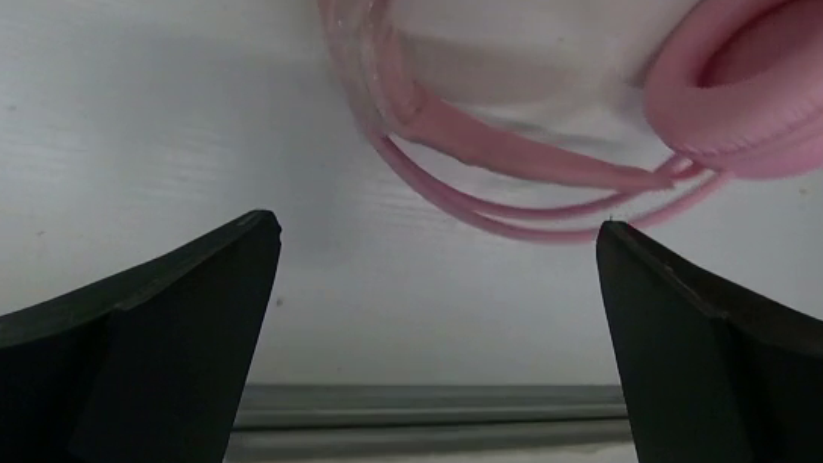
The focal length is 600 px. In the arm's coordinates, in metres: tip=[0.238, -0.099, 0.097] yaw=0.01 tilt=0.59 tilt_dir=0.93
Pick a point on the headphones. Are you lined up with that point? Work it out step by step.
Headphones: pixel (813, 49)
Where the gripper would land: (354, 111)
Gap right in the picture ≈ 0.138 m
Gap up in the picture ≈ 0.030 m
Picture right, in the arm's axes = (cos(yaw), sin(yaw)) = (cos(0.01), sin(0.01)) = (1.000, 0.010)
Picture up, in the arm's axes = (-sin(yaw), cos(yaw)) = (-0.010, 1.000)
Move = gap right * picture right + gap up * picture up = 0.138 * (1.000, 0.010) + 0.030 * (-0.010, 1.000) = (0.138, 0.031) m
New position = tip + move = (0.238, -0.099) + (0.138, 0.031) = (0.376, -0.068) m
Distance to move = sqrt(0.138^2 + 0.031^2) = 0.141 m
Lined up (within 0.02 m)? 0.141 >= 0.02, so no
